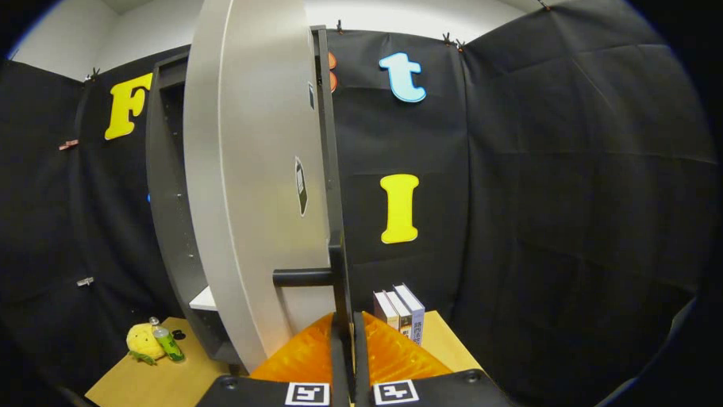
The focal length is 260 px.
Prompt: From the camera, how far is the shoe cabinet at pixel (170, 226)?
1) 16.8 in 2) 66.7 in 3) 33.5 in
Response: 1

Prompt: How much distance separates the camera from the pale shelf at pixel (204, 299)?
1) 34.6 in 2) 5.3 in 3) 9.9 in 4) 18.5 in
Response: 4

Prompt: Which lies at the greater depth: the spot at (175, 63) or the spot at (467, 237)?
1) the spot at (175, 63) 2) the spot at (467, 237)
Response: 2

Prompt: Depth to the spot at (463, 53), please.
1) 35.4 in 2) 58.8 in
Response: 1

Prompt: Estimate the distance between the camera and the spot at (440, 102).
1) 58.5 in 2) 37.4 in
Response: 2

Prompt: distance from camera to the spot at (442, 170)?
1) 39.0 in 2) 19.7 in
Response: 1

